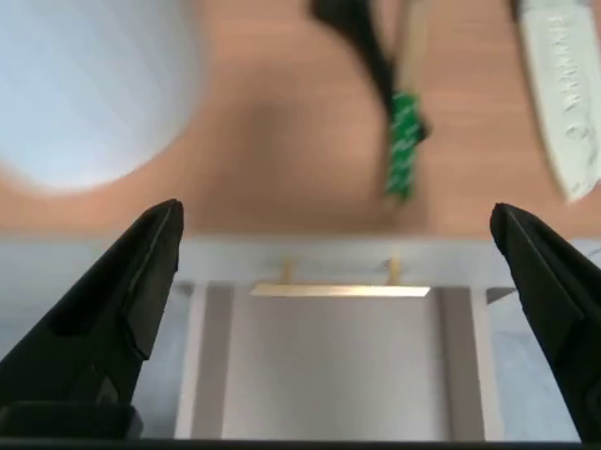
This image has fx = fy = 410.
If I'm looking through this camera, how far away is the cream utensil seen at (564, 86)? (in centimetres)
23.5 centimetres, roughly.
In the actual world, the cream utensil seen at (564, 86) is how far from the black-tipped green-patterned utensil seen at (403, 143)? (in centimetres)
I get 10.0 centimetres.
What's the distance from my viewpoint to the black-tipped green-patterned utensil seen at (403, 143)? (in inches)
Close to 9.3 inches.
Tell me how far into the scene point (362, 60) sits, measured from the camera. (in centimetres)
I'd say 26.4 centimetres.
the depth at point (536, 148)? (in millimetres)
Close to 230 millimetres.
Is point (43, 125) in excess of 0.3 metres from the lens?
no
